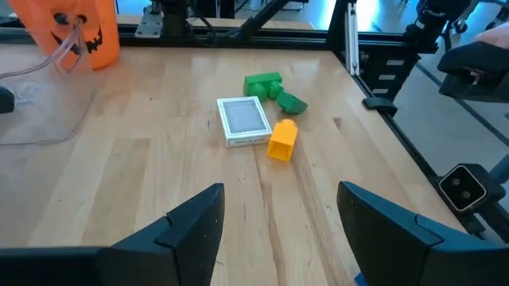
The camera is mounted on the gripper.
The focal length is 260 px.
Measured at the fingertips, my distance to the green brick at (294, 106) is 12.4 in.
